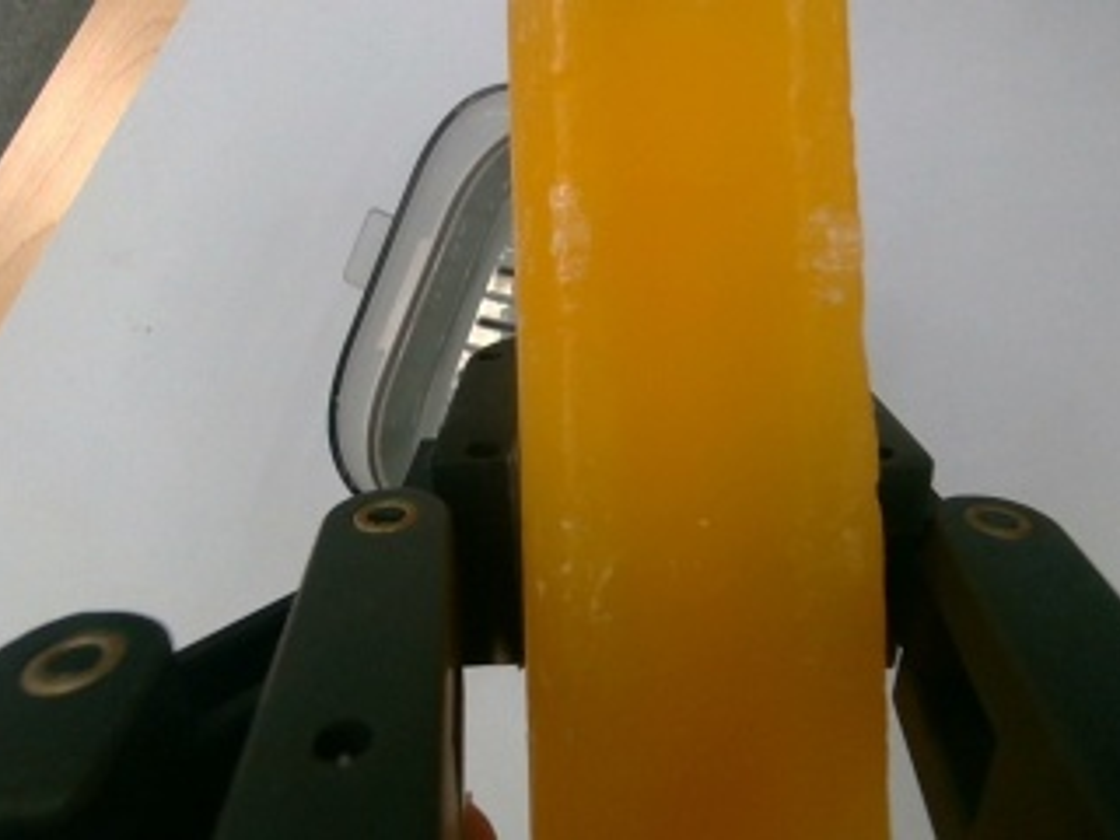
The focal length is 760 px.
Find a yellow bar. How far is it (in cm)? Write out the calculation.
Pixel: (698, 435)
Edge pixels: (523, 424), (870, 413)
Size in pixels = √((870 - 523)² + (424 - 413)²) = 347 px
Actual size ≈ 3.4 cm
Distance = focal length × actual size / size in pixels = 760 × 3.4 / 347 = 7.4 cm
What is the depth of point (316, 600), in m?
0.065
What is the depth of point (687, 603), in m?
0.072
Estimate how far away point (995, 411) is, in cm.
22.2
